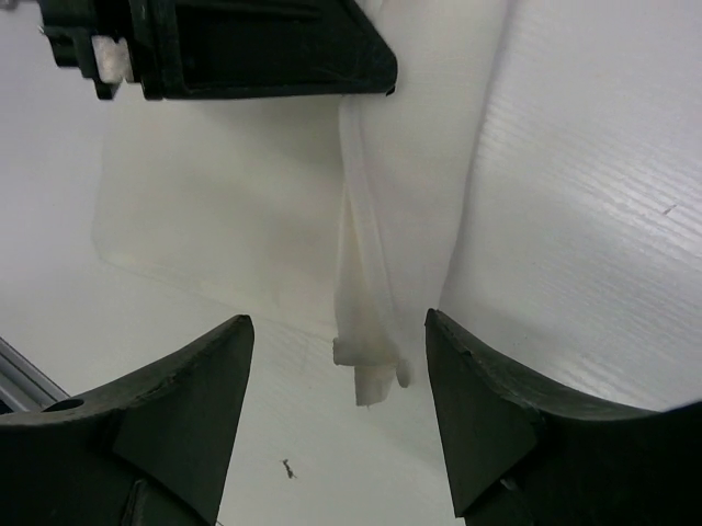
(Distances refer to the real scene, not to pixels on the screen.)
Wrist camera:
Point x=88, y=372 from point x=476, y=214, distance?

26.9 centimetres

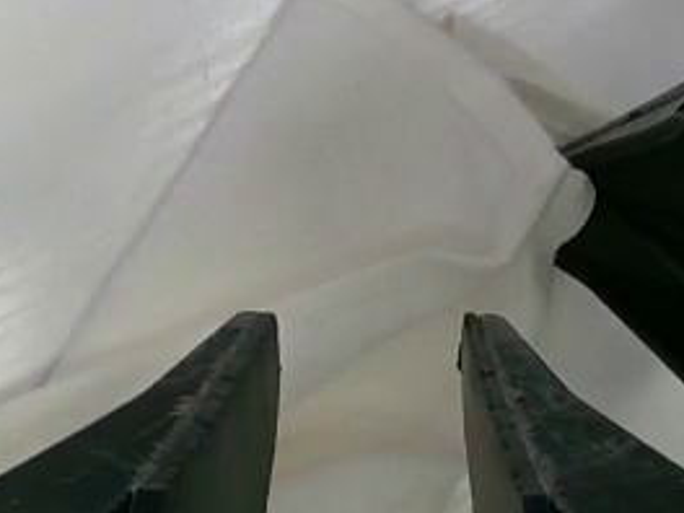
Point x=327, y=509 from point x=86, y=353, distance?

6.7 centimetres

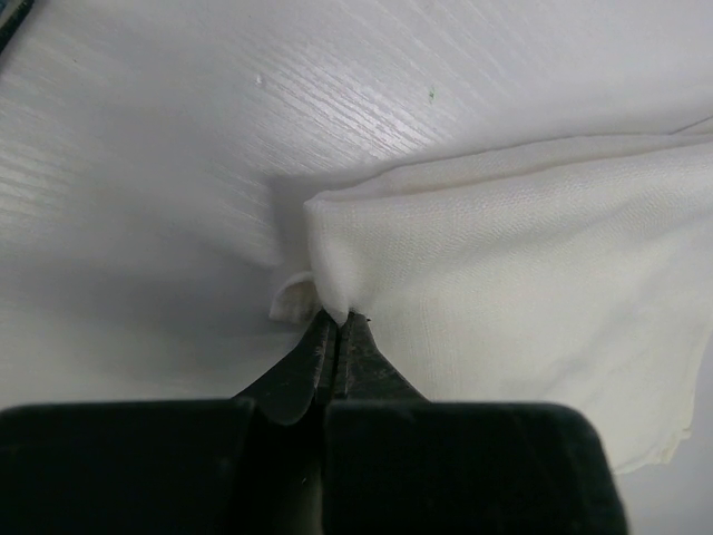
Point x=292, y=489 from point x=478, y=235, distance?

10.8 centimetres

